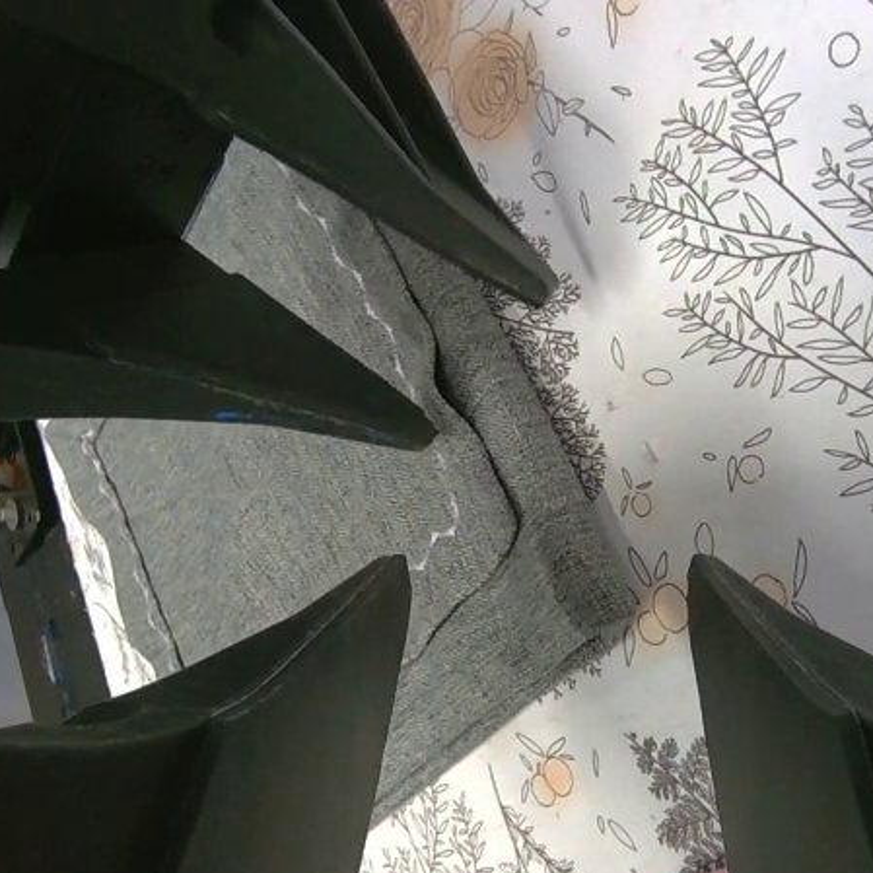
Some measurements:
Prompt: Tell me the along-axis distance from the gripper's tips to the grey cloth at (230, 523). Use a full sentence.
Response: The remaining forward travel before the fingers are even with the grey cloth at (230, 523) is 89 mm.

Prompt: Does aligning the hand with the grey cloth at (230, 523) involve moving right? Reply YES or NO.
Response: NO

